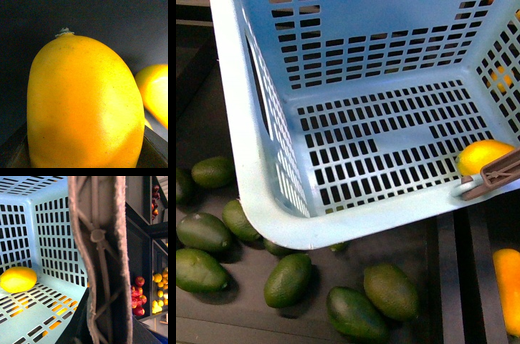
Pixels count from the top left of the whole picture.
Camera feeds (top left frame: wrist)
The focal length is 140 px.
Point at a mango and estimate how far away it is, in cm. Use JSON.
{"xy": [84, 105], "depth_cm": 6.0}
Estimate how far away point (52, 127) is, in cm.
6.1
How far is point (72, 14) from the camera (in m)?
0.184
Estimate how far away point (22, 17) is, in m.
0.187
